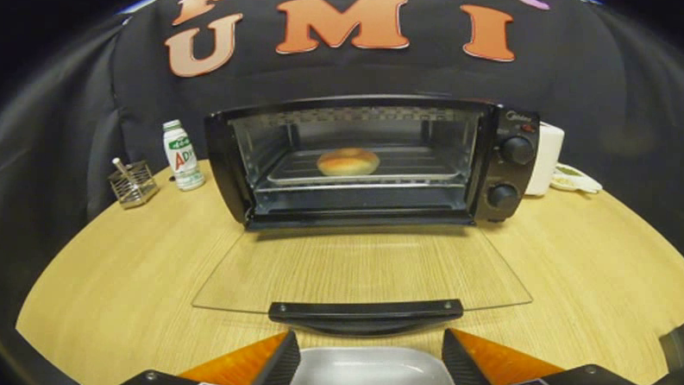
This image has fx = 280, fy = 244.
[INFO] spatial distance the black toaster oven near (513, 168) to the green label near (183, 155): 58.6 centimetres
[INFO] the white appliance near (548, 158) camera range: 36.8 centimetres
[INFO] lens-to-black toaster oven near (513, 168) distance: 27.0 centimetres
[INFO] camera range to the round golden bun near (348, 162): 33.5 centimetres
